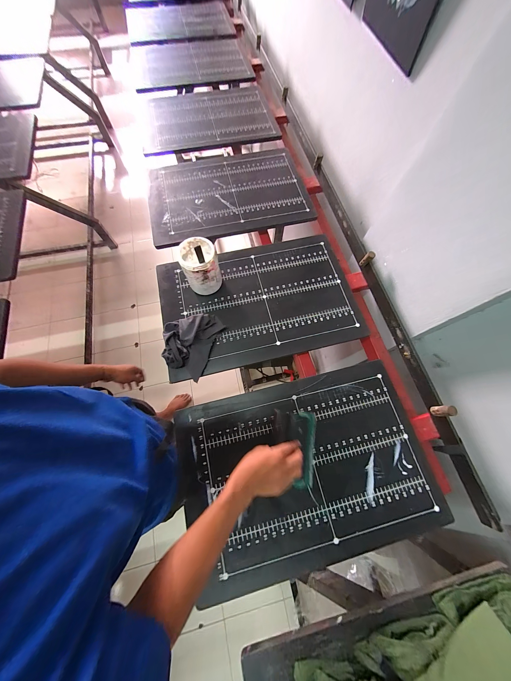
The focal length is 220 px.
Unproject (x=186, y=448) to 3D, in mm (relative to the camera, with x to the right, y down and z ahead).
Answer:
(-174, 270, 541)

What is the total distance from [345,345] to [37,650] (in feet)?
4.154

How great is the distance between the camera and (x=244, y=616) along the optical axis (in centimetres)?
111.0

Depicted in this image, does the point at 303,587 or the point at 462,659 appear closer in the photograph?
the point at 462,659

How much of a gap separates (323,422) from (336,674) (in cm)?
44.5

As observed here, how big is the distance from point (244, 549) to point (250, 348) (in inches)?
18.32

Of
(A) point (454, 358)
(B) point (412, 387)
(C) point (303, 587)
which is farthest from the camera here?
(C) point (303, 587)

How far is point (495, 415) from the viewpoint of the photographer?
561 millimetres

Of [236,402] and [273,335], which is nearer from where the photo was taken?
[236,402]

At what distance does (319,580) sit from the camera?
73.5 cm

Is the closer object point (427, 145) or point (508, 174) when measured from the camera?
point (508, 174)

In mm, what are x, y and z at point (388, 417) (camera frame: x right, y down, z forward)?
(354, 204, 576)

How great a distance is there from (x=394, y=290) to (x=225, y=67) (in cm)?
170.0

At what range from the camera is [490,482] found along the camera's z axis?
22.84 inches

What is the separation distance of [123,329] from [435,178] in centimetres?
185.6

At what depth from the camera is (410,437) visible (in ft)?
1.840

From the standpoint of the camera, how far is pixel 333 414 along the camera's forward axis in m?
0.576

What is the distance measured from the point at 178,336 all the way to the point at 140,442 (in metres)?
0.266

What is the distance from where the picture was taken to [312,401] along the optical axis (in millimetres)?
586

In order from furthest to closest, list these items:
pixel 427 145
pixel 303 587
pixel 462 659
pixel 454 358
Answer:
pixel 303 587 → pixel 454 358 → pixel 427 145 → pixel 462 659

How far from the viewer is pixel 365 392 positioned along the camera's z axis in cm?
59.7

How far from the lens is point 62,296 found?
6.058ft

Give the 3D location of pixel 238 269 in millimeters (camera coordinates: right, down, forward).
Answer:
(-56, -240, 725)
